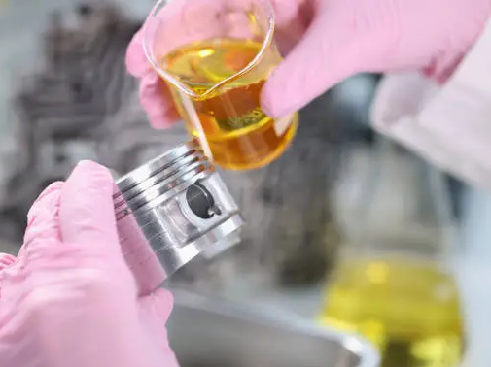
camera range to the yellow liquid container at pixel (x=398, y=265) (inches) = 31.1
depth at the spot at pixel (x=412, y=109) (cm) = 75.7
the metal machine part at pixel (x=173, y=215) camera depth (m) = 0.536
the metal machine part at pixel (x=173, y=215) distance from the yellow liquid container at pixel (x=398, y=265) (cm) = 29.1
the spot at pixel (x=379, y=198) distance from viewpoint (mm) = 810
